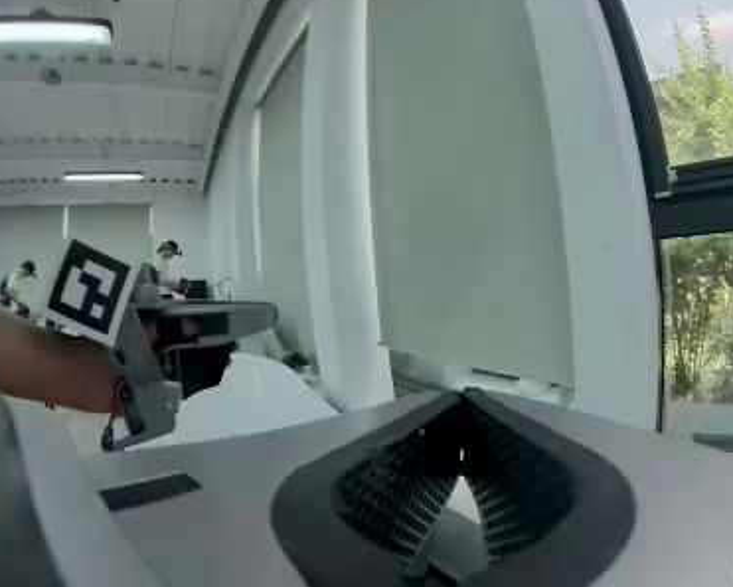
[INFO] point (411, 22) z-depth (inches): 30.5
[INFO] point (419, 335) camera range (inches): 38.1
[INFO] point (328, 85) camera depth (inches): 39.4
[INFO] point (380, 384) / point (411, 22) distance (inches): 53.5
[INFO] 3D dist point (419, 335) to point (259, 97) (inches): 105.6
[INFO] depth of point (340, 188) (inches): 42.2
[INFO] point (259, 97) distance from lens (inches): 96.3
[INFO] closer one (point (400, 178), point (380, 384)): point (400, 178)
